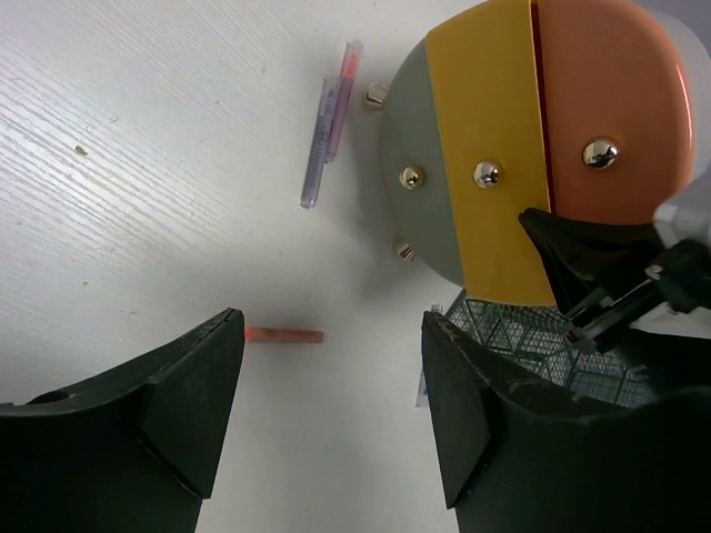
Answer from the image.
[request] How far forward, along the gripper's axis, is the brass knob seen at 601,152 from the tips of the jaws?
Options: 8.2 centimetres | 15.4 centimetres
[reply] 15.4 centimetres
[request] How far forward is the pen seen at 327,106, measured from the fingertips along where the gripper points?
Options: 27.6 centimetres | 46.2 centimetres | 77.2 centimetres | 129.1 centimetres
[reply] 27.6 centimetres
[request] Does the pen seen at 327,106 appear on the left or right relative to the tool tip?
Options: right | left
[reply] left
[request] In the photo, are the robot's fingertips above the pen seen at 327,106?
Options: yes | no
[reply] no
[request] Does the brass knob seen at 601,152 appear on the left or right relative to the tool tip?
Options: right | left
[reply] right
